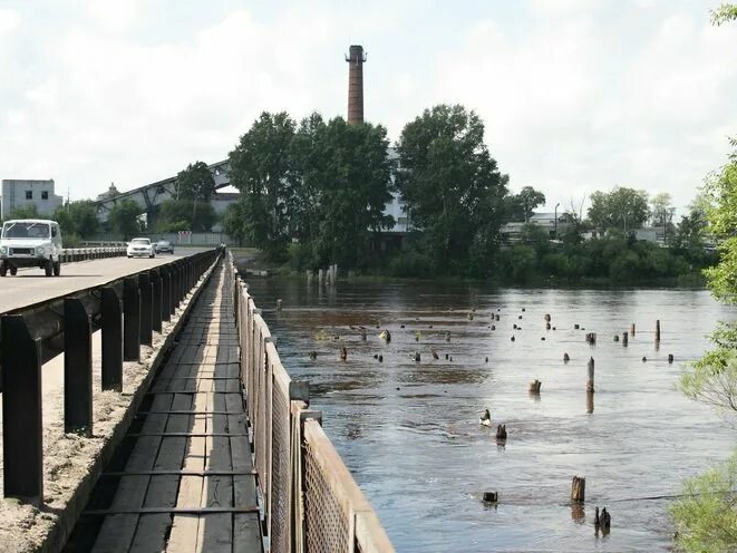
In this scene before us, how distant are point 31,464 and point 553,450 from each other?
29494 millimetres

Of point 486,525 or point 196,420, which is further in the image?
point 486,525

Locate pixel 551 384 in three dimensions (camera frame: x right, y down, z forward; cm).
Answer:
(810, 477, 4989)

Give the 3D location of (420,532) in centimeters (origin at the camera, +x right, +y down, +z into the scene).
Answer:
(123, 600, 2641)

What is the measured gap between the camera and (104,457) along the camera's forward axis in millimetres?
9515

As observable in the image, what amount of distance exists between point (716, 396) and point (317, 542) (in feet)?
132

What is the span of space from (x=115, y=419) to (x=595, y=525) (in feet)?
61.6

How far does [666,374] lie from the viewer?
53223mm

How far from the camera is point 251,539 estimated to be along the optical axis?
8.01 m

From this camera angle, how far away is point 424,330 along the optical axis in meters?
72.7

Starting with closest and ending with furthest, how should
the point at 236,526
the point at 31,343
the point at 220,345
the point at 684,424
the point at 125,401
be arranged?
1. the point at 31,343
2. the point at 236,526
3. the point at 125,401
4. the point at 220,345
5. the point at 684,424

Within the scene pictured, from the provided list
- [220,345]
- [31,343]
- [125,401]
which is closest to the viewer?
[31,343]

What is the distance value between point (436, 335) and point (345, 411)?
1146 inches

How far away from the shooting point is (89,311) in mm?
10728

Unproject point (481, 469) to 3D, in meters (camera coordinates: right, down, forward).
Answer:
(3.26, 5.60, 32.60)

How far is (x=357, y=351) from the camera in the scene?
2388 inches

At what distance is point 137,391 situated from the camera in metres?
12.6

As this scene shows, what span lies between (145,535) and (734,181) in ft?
91.1

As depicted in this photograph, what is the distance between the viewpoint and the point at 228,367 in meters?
18.2

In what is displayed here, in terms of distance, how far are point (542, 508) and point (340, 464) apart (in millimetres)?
25353

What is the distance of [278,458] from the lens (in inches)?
302

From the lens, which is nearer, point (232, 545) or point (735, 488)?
point (232, 545)

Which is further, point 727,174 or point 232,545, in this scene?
point 727,174
